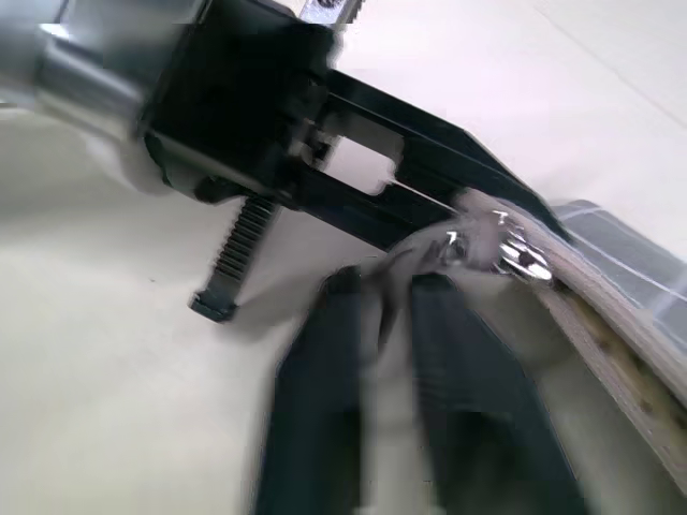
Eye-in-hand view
In camera coordinates, pixel (81, 27) has a depth of nine centimetres.
The distance from the camera to pixel (70, 60) is nine centimetres.
The camera is separated from pixel (305, 114) by ten centimetres.
Of pixel (158, 352) and pixel (256, 171), the camera is farther from pixel (158, 352).
Going straight from pixel (70, 60) to pixel (289, 184) covers five centimetres.
By my estimate, pixel (424, 134) is eleven centimetres from the camera.
Between pixel (256, 171) and pixel (305, 114), the distance is two centimetres.
